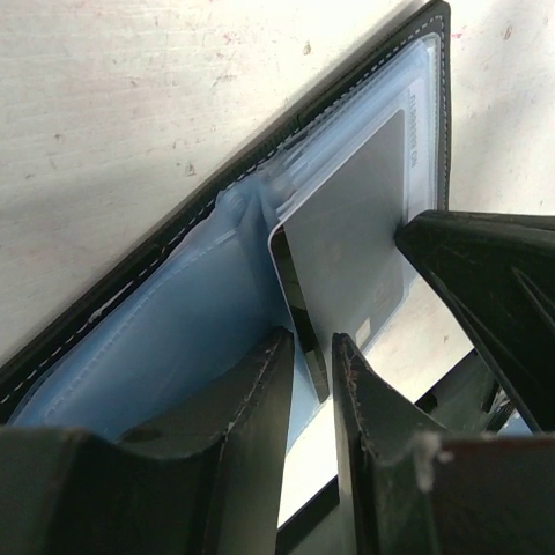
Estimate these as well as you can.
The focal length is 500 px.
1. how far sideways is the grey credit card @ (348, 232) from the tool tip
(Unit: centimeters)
1.1 cm right
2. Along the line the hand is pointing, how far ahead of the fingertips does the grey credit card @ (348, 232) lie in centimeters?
around 2.1 cm
